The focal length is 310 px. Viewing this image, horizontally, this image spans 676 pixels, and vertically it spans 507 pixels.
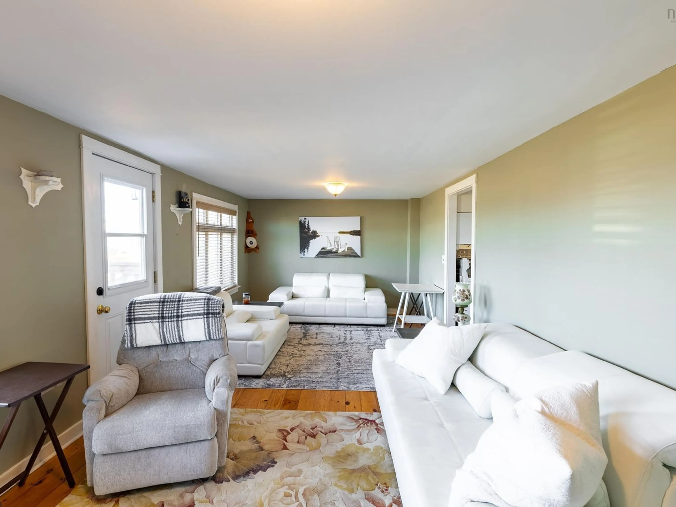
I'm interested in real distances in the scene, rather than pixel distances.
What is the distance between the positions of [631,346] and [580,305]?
14.5 inches

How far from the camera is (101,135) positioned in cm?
242

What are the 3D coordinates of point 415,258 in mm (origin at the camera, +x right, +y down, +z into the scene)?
(1505, 96, 6117)

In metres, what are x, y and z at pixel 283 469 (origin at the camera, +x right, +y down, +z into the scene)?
(-0.35, 1.38, 1.99)

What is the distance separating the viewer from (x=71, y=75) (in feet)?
4.90

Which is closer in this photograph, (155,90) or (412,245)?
(155,90)

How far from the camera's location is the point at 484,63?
4.60 feet

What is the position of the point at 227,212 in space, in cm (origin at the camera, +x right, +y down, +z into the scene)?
(-183, -67, 511)

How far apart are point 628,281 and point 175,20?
91.1 inches

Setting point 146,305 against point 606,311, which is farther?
point 146,305

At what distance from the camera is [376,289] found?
6031 millimetres

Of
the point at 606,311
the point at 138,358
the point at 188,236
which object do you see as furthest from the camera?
the point at 188,236

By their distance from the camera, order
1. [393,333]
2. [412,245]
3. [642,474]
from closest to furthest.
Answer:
[642,474]
[393,333]
[412,245]

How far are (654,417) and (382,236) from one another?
5.21m

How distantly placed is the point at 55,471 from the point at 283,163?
2932 mm

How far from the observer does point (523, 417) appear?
47.6 inches

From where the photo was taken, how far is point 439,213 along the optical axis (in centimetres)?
486

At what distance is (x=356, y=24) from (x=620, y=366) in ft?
6.72

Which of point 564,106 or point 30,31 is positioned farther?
point 564,106

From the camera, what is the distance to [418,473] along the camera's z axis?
1400 millimetres

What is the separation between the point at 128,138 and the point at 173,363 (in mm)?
1793

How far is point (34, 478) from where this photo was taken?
1872mm

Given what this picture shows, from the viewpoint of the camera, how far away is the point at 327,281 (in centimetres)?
602
